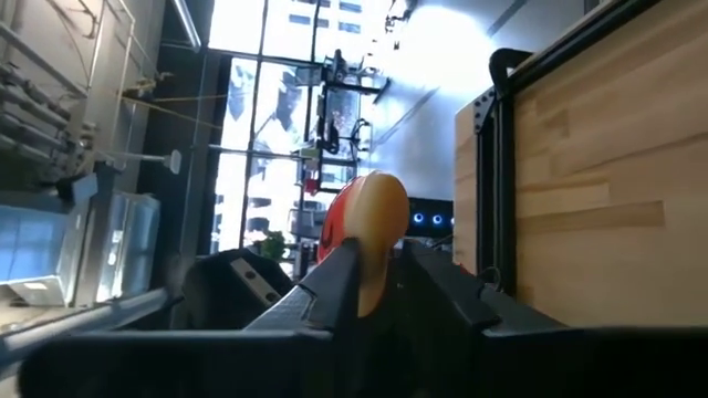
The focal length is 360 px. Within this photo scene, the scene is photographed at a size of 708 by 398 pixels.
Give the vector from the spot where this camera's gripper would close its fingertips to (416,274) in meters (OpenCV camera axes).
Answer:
(0.005, 0.001, -0.019)

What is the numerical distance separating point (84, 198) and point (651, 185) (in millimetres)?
3305

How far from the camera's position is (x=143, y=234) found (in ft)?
12.388

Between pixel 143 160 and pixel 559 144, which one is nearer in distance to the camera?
pixel 559 144

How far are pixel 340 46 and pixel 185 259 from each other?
3.221 metres

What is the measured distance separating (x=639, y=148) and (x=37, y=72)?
11.329 feet

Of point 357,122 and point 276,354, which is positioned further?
point 357,122

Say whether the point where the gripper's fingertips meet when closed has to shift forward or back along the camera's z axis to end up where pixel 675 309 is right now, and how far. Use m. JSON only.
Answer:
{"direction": "forward", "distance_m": 0.187}

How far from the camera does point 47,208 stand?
7.409 feet

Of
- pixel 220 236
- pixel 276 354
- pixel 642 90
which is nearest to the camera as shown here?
pixel 276 354

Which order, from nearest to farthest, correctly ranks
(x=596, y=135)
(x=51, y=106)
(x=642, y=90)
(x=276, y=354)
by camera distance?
(x=276, y=354) < (x=642, y=90) < (x=596, y=135) < (x=51, y=106)

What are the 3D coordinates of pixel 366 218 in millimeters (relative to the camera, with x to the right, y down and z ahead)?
(4, 7, 112)

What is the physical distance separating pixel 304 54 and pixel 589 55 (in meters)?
4.583

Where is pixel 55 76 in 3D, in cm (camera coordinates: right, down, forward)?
(-223.3, -90.5, 268.8)

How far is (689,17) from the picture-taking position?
30.5 centimetres

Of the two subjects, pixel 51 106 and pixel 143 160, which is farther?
pixel 143 160

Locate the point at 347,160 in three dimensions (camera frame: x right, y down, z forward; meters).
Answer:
(-0.056, -0.461, 4.616)

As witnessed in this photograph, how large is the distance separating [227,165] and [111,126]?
4.305ft

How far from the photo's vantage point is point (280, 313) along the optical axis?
0.063 metres

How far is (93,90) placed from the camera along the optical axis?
10.264 ft

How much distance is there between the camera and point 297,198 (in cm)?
447.8

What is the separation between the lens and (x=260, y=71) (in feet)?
14.868

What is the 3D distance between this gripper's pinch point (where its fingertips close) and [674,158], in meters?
0.336

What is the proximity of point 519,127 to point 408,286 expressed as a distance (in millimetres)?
494

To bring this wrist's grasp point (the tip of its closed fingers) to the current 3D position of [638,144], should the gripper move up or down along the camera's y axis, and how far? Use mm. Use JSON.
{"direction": "up", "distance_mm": 69}

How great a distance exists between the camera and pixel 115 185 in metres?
3.238

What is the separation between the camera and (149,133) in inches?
165.23
